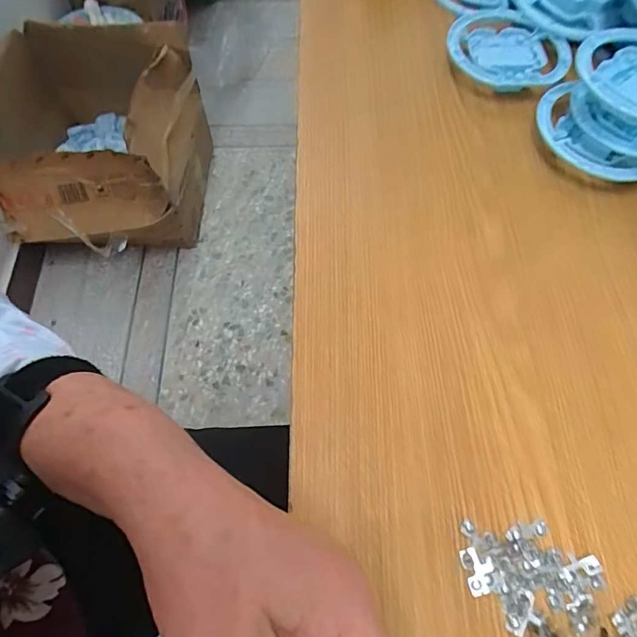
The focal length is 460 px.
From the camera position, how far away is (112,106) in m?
1.378

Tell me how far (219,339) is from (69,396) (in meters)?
0.932

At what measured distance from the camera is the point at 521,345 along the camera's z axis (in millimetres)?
300

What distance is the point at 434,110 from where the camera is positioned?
1.282 ft

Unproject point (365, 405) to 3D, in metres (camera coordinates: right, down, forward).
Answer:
(0.028, 0.052, 0.281)

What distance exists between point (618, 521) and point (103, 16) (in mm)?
1994

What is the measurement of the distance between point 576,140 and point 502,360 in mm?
203

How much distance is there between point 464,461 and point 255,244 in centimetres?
114.8

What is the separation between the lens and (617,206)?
0.358m

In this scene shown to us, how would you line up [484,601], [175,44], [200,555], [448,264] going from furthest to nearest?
[175,44], [448,264], [484,601], [200,555]

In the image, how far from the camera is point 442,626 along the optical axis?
23.4 centimetres

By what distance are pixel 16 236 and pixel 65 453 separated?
112.1 cm

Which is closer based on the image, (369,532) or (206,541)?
(206,541)

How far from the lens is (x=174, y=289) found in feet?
4.093

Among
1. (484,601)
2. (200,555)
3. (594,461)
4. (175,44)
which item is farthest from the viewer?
(175,44)

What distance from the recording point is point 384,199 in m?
0.348

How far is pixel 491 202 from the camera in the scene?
1.166ft

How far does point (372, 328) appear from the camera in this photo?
303 millimetres

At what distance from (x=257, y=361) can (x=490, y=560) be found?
35.58 inches

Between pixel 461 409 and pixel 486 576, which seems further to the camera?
pixel 461 409

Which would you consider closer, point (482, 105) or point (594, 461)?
point (594, 461)

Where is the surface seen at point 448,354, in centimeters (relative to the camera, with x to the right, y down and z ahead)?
(8.2, 2.3, 29.5)

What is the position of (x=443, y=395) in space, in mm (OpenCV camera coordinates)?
(76, 47, 283)
